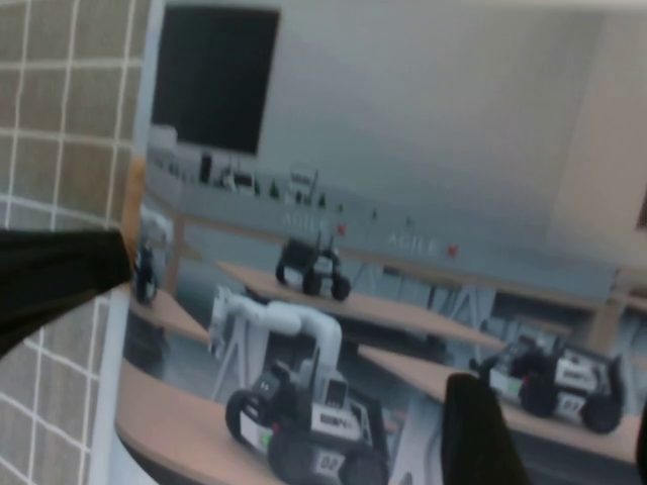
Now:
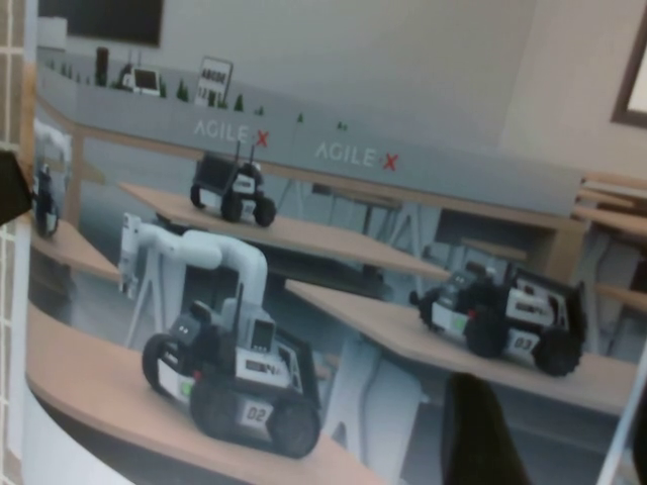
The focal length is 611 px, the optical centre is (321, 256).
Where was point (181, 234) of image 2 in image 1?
[266, 305]
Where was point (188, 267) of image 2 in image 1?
[271, 332]
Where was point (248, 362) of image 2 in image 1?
[322, 416]
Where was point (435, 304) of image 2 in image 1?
[492, 370]
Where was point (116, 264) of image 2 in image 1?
[207, 328]
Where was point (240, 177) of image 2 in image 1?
[320, 259]
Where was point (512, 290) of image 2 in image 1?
[559, 360]
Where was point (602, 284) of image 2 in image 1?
[637, 357]
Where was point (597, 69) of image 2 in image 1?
[625, 183]
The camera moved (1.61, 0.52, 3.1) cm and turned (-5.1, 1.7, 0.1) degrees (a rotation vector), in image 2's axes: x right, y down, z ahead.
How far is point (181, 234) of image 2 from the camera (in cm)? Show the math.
Same point in image 1: (266, 305)
Lens distortion: small
Corrected for the turn = (266, 305) rotated by (5.1, -1.7, -0.1) degrees = (248, 251)
Shift in x = 248 - 181 = 67 px
Pixels from centre = 248 - 321 = -73 px
Depth = (focal length · move right - pixels from centre · move ahead) / shift = (611 · 1.61 - (-73) · 3.1) / 67 = (983.71 - (-226.3)) / 67 = 1210.01 / 67 = 18.1 cm
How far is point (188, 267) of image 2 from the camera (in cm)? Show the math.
Same point in image 1: (271, 332)
Lens distortion: small
Corrected for the turn = (271, 332) rotated by (5.1, -1.7, -0.1) degrees = (253, 277)
Shift in x = 253 - 188 = 65 px
Pixels from centre = 253 - 321 = -68 px
Depth = (focal length · move right - pixels from centre · move ahead) / shift = (611 · 1.61 - (-68) · 3.1) / 65 = (983.71 - (-210.8)) / 65 = 1194.51 / 65 = 18.4 cm
